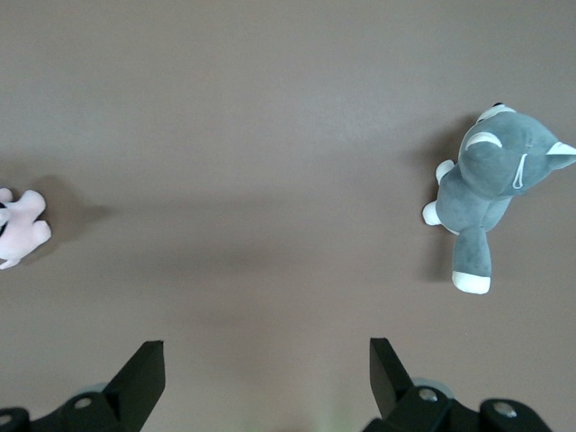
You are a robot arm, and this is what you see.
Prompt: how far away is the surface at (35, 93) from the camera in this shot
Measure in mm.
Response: 583 mm

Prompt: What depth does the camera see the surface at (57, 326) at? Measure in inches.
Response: 26.1 in

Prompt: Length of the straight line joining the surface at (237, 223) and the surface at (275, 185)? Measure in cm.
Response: 9.6 cm

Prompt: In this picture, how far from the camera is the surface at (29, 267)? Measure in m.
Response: 0.643 m

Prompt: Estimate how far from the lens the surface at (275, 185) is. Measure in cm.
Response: 60.1 cm

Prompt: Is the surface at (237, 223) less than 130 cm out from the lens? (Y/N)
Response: Y

